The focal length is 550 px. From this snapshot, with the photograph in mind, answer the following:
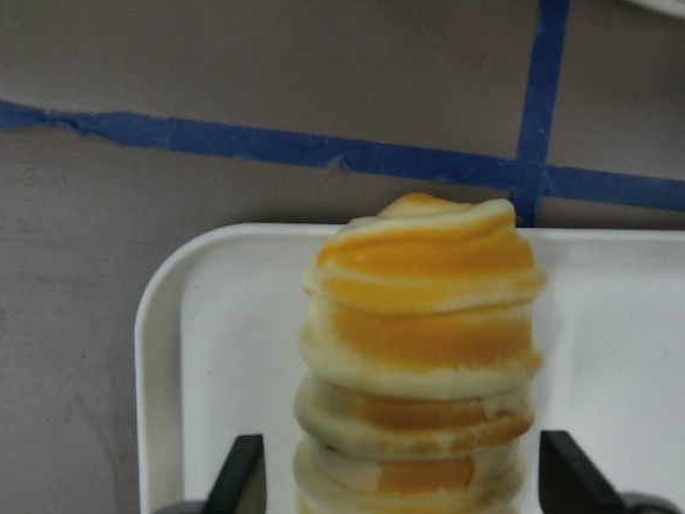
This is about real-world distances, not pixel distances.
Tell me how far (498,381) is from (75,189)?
13.3cm

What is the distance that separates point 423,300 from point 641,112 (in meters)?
0.10

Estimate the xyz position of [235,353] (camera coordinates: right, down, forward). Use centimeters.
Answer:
(-3.4, 3.0, 17.5)

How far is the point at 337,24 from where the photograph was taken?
0.17m

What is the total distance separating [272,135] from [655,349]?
14.5 centimetres

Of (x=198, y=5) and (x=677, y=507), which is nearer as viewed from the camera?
(x=198, y=5)

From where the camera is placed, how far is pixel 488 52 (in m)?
0.17

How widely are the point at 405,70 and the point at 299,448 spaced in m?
0.12

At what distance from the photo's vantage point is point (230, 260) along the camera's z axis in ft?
0.56

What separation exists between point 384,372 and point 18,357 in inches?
4.64

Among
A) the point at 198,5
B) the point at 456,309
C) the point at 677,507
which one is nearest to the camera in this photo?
the point at 456,309

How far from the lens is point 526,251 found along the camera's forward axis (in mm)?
141

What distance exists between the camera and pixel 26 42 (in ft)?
0.53

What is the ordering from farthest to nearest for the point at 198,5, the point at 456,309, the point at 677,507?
the point at 677,507 > the point at 198,5 > the point at 456,309

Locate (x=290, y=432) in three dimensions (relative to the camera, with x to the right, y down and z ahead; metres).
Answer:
(-0.017, 0.057, 0.180)

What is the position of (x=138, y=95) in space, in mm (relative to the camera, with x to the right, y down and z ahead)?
(-60, -48, 164)

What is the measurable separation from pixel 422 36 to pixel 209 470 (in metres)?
0.15

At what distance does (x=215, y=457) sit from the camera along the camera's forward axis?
0.588ft

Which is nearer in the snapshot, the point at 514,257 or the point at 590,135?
the point at 514,257

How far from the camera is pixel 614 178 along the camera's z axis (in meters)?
0.18

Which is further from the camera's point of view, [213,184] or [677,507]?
[677,507]

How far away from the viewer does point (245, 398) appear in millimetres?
177

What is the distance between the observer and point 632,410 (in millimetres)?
186
